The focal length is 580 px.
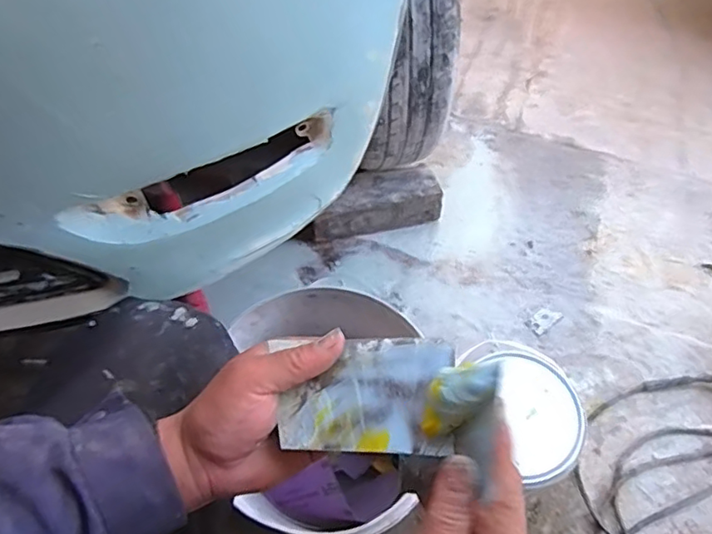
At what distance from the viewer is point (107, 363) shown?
0.463 metres

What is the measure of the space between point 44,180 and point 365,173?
0.569 metres

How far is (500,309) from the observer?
0.920 metres

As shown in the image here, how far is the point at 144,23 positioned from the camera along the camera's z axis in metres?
0.389

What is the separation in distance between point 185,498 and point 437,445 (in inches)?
6.77

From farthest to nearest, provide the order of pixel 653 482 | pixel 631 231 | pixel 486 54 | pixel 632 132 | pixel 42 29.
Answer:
pixel 486 54
pixel 632 132
pixel 631 231
pixel 653 482
pixel 42 29

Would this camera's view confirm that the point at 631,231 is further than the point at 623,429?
Yes

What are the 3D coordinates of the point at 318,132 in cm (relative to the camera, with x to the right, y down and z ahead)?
(-3.7, -13.3, 57.4)

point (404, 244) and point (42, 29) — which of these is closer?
point (42, 29)

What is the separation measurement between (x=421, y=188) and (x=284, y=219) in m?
0.374

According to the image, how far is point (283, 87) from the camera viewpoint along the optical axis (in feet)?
1.623

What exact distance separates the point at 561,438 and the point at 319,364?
1.304 feet

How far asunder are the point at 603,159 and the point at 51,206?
3.034ft

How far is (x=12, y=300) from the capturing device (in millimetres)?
575

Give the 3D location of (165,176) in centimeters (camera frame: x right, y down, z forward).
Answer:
(-16.0, -7.6, 48.7)

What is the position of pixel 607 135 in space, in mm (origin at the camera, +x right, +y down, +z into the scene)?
(479, -249, 1104)

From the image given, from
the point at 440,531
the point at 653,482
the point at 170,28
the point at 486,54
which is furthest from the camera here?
the point at 486,54

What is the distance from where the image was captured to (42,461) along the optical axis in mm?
358

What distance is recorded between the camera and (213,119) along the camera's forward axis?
0.474m

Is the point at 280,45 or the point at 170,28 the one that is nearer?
the point at 170,28

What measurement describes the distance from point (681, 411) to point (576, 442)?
27.7 cm

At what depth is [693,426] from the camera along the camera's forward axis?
81.9 centimetres

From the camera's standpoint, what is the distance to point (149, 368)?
46.6 cm
